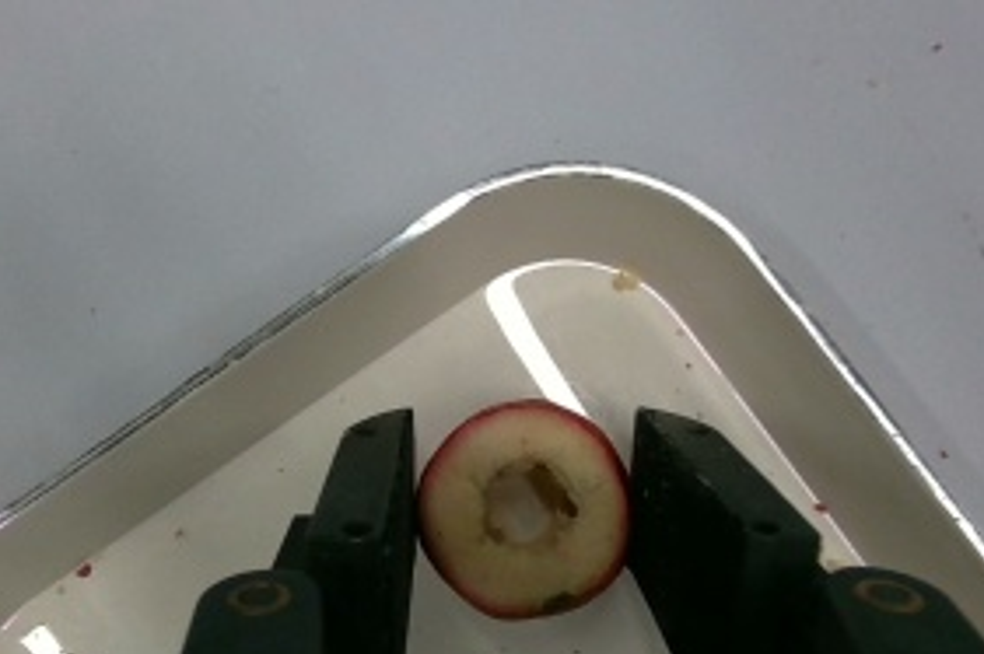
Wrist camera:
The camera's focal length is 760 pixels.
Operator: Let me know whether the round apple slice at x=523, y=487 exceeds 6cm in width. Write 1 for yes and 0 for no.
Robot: 0
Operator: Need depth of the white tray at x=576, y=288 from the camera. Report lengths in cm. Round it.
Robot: 12cm or so.
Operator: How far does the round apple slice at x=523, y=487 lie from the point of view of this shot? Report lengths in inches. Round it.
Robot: 3in from the camera.
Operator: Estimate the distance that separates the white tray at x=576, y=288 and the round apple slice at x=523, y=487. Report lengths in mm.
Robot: Approximately 45mm.
